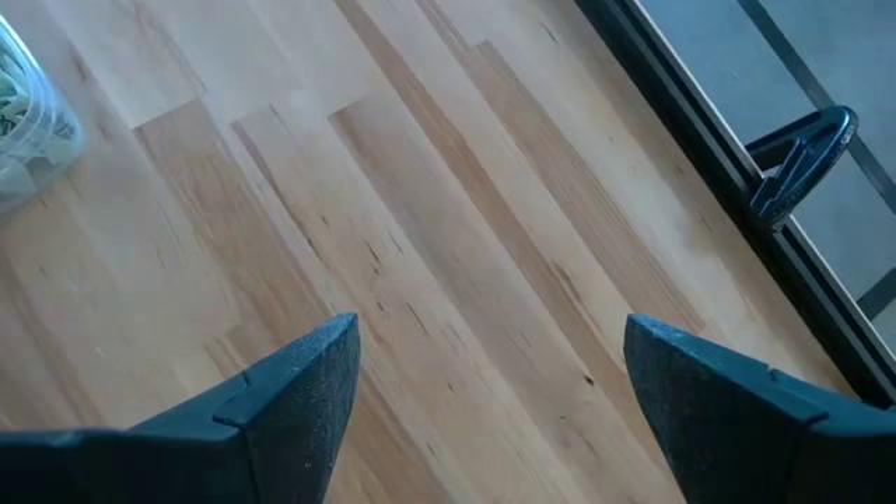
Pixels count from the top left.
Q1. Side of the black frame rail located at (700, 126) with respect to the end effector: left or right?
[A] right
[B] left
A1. A

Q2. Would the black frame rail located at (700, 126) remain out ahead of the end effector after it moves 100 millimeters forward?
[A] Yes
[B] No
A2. A

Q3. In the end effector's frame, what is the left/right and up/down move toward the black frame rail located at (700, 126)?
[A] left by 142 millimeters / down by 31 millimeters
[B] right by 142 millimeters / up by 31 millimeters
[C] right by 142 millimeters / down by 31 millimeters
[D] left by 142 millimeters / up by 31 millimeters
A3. B

